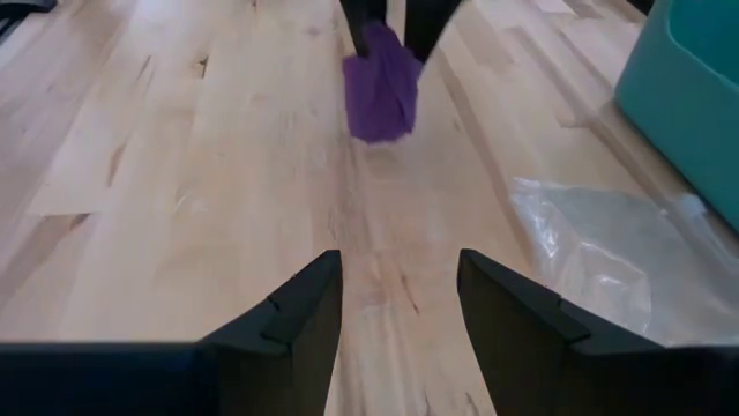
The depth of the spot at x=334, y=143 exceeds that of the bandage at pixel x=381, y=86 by 1.9 inches.
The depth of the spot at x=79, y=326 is 7.4 inches.
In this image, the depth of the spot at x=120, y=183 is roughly 9.8 inches.
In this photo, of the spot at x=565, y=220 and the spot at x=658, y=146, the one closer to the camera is the spot at x=565, y=220.
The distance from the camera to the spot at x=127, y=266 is 8.3 inches.
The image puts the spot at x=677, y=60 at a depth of 10.6 inches.
